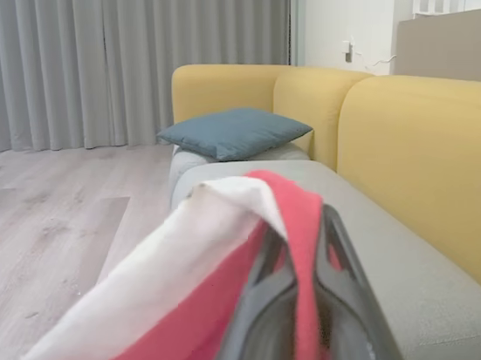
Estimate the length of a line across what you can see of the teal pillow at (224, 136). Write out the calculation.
True size ~ 50.1 cm
Endpoints: (179, 146), (298, 122)
Size in the image = sqrt((298 - 179)**2 + (146 - 122)**2) = 121 px
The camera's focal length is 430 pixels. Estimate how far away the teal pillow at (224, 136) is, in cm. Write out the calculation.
Depth = focal length * true size / size in the image = 430 * 50.1 / 121 = 178.0 cm
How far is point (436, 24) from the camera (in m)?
1.518
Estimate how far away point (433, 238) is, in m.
0.998
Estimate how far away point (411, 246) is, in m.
0.894
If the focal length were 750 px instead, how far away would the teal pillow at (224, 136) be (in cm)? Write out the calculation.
Depth = focal length * true size / size in the image = 750 * 50.1 / 121 = 310.5 cm
